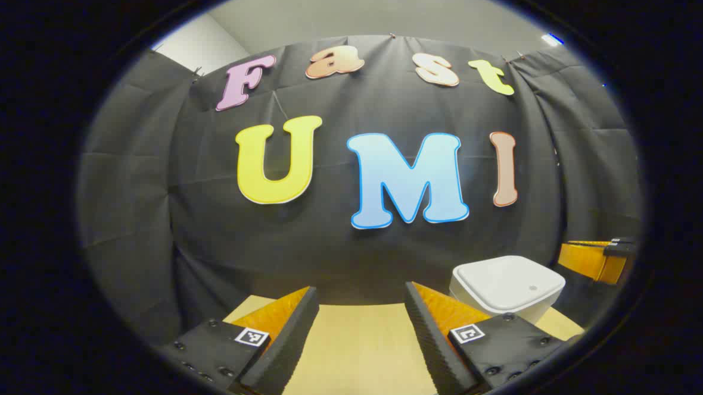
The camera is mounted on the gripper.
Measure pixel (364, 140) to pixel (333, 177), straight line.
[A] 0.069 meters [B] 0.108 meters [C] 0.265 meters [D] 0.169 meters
[D] 0.169 meters
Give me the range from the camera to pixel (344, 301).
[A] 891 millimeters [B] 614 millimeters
[B] 614 millimeters
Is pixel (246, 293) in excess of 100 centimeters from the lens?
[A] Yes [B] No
[B] No
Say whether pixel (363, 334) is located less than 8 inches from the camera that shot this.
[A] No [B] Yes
[A] No
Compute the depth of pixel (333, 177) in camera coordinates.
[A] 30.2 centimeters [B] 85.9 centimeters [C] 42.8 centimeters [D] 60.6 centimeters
[D] 60.6 centimeters
